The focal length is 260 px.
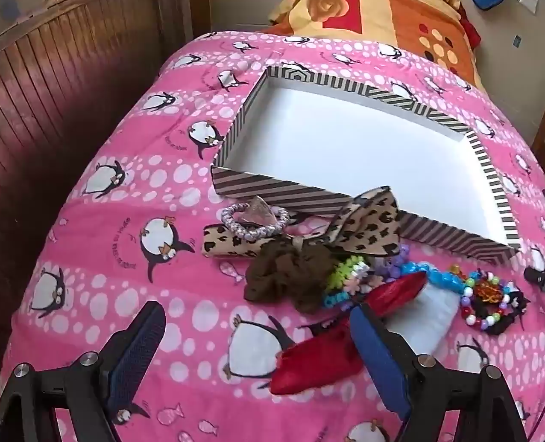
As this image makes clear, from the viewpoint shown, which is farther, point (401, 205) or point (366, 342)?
point (401, 205)

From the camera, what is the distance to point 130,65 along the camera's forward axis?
44.6cm

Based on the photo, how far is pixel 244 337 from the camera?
17.0 cm

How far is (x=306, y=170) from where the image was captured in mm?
264

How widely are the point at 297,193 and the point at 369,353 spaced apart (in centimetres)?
14.3

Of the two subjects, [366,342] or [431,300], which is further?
[431,300]

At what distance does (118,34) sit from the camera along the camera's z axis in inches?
14.37

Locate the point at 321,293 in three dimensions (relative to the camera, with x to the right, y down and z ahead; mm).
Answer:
(34, 49, 173)

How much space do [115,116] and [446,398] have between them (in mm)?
619

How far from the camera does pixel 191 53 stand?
15.74 inches

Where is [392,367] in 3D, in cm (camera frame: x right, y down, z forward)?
(4.1, 4.7, 7.1)

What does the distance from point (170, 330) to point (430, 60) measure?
0.697 metres

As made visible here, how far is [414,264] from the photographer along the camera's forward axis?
0.563ft

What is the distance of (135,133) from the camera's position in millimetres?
277

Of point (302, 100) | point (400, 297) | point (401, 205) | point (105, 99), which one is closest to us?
point (400, 297)

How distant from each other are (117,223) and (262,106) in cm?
22.5

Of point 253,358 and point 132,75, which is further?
point 132,75

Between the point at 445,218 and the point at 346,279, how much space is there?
0.162m

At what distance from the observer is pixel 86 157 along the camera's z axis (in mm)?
390

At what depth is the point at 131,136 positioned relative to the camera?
0.274 m

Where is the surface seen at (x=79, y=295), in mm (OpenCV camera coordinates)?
(-160, 59, 170)

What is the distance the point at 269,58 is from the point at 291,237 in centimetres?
37.4

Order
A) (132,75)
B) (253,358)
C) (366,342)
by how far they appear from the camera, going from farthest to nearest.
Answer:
1. (132,75)
2. (253,358)
3. (366,342)
